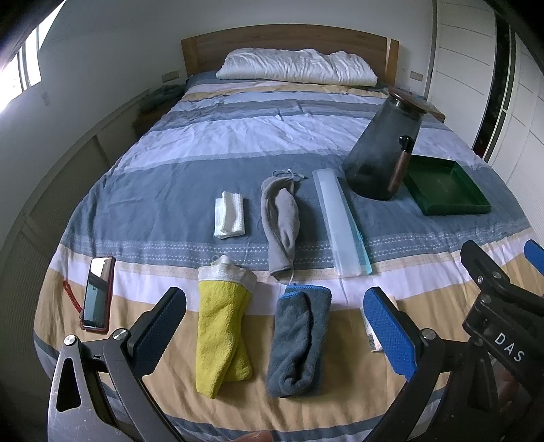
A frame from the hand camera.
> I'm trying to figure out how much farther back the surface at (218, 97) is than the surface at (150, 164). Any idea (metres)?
About 0.452 m.
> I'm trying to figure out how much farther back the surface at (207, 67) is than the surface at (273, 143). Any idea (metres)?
About 0.680 m.
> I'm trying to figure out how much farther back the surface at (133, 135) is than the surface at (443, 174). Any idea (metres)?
About 0.815 m.
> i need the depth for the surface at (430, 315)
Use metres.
About 0.253 m.
